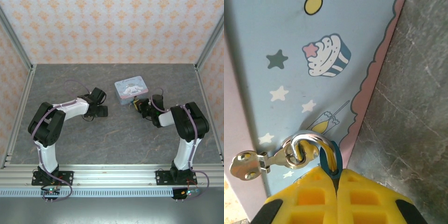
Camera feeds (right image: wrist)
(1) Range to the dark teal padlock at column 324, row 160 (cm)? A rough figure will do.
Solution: 9 centimetres
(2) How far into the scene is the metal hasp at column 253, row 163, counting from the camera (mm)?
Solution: 86 millimetres
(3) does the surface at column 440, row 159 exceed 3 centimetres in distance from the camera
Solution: Yes
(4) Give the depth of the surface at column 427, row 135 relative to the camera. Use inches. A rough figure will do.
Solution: 3 inches
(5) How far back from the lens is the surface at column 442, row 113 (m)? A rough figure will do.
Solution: 0.06 metres
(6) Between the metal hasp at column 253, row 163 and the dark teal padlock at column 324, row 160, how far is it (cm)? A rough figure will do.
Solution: 3 centimetres
